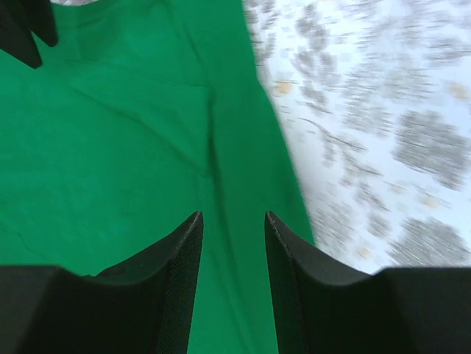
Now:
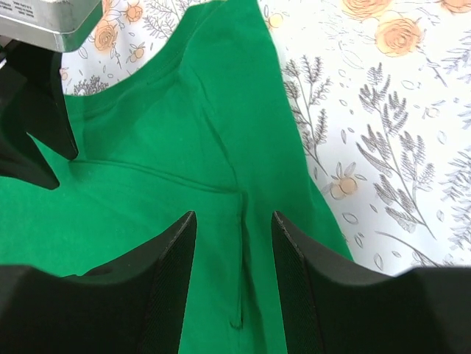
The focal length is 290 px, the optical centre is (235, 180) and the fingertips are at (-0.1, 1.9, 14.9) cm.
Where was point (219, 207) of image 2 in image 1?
[193, 99]
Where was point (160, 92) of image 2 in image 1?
[146, 8]
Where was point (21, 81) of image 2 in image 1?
out of view
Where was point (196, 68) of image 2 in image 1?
out of view
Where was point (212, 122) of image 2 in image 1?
[190, 34]
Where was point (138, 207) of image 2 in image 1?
[126, 101]
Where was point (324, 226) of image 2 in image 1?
[266, 113]
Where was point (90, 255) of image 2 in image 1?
[82, 141]
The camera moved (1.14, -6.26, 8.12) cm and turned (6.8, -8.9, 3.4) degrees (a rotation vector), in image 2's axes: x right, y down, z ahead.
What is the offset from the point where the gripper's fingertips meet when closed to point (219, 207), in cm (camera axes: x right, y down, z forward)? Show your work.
In image 1: (193, 99)
Lens distortion: small
Without the rotation = (193, 99) rotated by (-6.8, 8.9, -3.4) degrees = (235, 137)
Shift in y = 137 − 207 = -70 px
Pixels from centre = 137 − 180 = -43 px
Depth = (focal length × move down − pixels from centre × move ahead) ÷ shift = (290 × (-6.26) − (-43) × 8.12) ÷ (-70) = (-1815.4 − (-349.16)) ÷ (-70) = -1466.24 ÷ (-70) = 20.9 cm
Right of the camera = (x − centre x) × depth ÷ focal length = (219 − 235) × 20.9 ÷ 290 = -1.2 cm
Down from the camera = (y − centre y) × depth ÷ focal length = (207 − 180) × 20.9 ÷ 290 = 1.9 cm
From the fingertips = (right, down, depth) − fingertips = (-1.2, 1.9, 20.9) − (-0.1, 1.9, 14.9) = (-1.1, 0.0, 6.0) cm
If I closed now, would that point be between the fingertips? no
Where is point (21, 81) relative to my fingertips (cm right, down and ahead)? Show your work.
In image 1: out of view, so can't triangulate
Depth by eye ≈ 14.6 cm
Right of the camera = (x − centre x) × depth ÷ focal length = (21 − 235) × 14.6 ÷ 290 = -10.8 cm
Down from the camera = (y − centre y) × depth ÷ focal length = (81 − 180) × 14.6 ÷ 290 = -5.0 cm
From the fingertips = (right, down, depth) − fingertips = (-10.8, -5.0, 14.6) − (-0.1, 1.9, 14.9) = (-10.7, -6.9, -0.3) cm
If I closed now, would that point be between the fingertips? no
